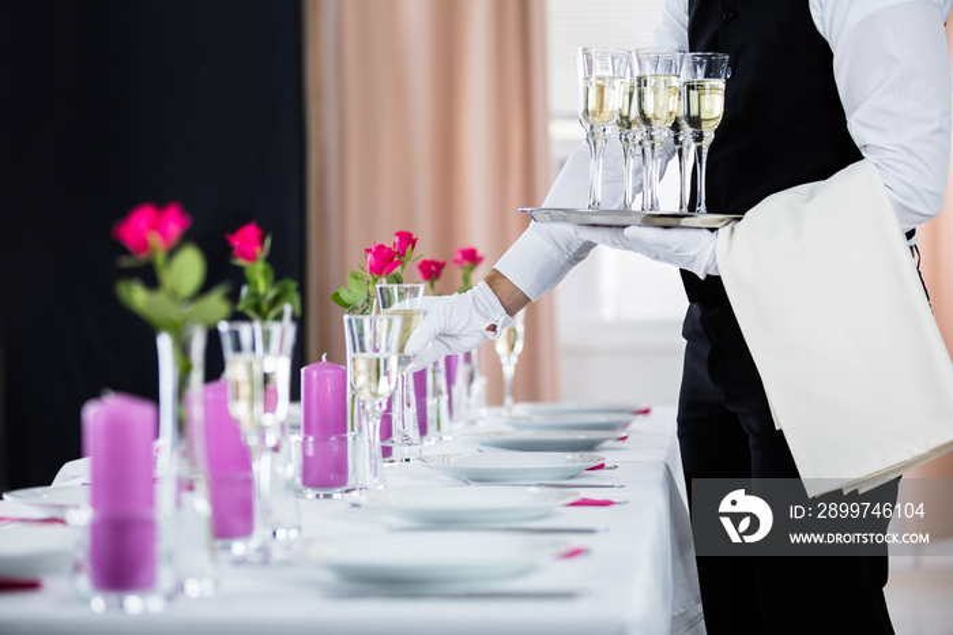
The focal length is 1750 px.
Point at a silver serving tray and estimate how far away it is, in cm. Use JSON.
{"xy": [626, 218], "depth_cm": 227.5}
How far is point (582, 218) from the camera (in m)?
2.285
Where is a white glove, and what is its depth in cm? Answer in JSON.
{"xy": [660, 244], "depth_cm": 227.9}
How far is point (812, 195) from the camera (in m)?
2.204
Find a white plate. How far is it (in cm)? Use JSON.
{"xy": [428, 556], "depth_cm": 166.0}
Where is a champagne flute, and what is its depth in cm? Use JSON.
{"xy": [251, 424], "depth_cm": 171.3}
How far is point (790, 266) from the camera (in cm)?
217.2
